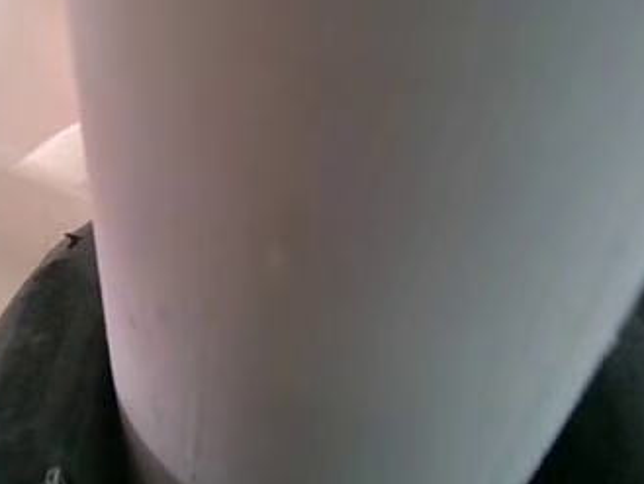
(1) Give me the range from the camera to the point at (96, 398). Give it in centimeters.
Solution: About 6 centimeters.
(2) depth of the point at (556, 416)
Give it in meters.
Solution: About 0.07 meters.
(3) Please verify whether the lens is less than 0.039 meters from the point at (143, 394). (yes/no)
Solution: No.
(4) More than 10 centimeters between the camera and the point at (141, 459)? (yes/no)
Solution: No.
